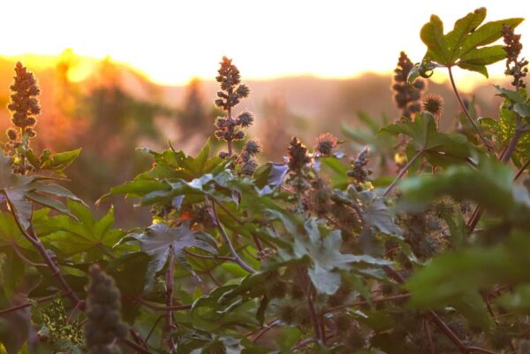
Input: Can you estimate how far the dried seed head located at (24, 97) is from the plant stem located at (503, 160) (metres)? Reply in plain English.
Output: Close to 0.85 metres.
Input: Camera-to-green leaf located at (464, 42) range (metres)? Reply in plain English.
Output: 2.04 metres from the camera.
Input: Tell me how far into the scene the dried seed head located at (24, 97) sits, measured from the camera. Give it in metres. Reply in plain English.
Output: I'd estimate 2.04 metres.
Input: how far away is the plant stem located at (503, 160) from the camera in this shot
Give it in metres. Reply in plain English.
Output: About 1.95 metres from the camera.
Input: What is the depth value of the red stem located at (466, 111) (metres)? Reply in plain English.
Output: Looks like 1.93 metres.
